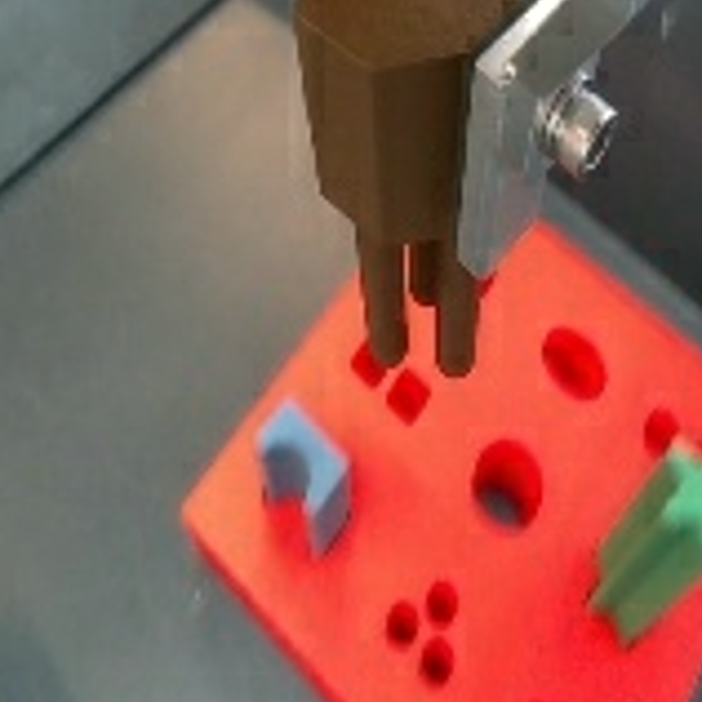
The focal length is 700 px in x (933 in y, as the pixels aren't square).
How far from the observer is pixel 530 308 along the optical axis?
1.287 ft

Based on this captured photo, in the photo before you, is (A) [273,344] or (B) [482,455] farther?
(A) [273,344]

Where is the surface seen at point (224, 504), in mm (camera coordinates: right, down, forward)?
(-63, 57, 354)

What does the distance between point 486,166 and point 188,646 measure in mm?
320

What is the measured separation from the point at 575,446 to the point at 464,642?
0.319 ft

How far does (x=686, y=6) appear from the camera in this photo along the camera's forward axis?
349 millimetres

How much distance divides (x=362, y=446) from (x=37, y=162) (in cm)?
30.2

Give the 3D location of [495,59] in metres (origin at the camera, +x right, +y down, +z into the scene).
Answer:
(0.022, -0.034, 0.104)

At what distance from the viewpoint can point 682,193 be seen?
41.0cm

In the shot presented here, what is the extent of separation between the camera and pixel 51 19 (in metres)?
0.495

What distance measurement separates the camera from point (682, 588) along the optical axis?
0.269m

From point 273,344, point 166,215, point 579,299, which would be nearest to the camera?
point 579,299

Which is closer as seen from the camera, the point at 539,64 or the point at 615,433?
the point at 539,64

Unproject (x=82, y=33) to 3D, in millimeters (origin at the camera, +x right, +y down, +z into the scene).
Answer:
(-198, -176, 507)

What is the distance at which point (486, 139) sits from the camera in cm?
11.1

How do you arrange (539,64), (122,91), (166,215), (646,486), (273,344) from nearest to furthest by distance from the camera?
(539,64) < (646,486) < (273,344) < (166,215) < (122,91)

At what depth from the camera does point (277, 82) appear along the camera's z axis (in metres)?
0.524

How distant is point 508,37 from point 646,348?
31.2 cm

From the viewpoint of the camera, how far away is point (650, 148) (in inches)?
16.14

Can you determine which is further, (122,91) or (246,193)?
(122,91)

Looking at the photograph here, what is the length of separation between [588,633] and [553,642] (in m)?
0.018

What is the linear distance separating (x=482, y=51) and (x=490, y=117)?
0.034 ft

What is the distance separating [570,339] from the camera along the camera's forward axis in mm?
393
